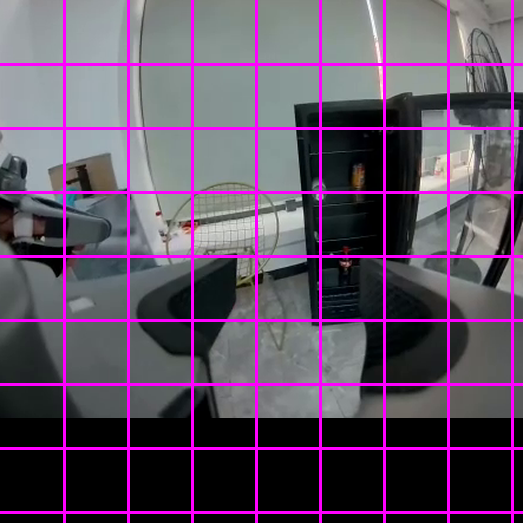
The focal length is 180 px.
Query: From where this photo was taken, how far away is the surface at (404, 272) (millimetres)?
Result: around 59 millimetres
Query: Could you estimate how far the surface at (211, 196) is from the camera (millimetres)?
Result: around 1254 millimetres
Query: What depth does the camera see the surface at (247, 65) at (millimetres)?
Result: around 900 millimetres
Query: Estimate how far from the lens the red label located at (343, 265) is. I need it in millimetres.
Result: around 843 millimetres
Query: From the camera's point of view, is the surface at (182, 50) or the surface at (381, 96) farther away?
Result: the surface at (381, 96)
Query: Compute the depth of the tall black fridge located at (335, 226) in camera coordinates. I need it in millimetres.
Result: around 973 millimetres
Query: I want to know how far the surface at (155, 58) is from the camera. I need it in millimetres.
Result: around 836 millimetres
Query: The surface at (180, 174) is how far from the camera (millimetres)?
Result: around 1157 millimetres
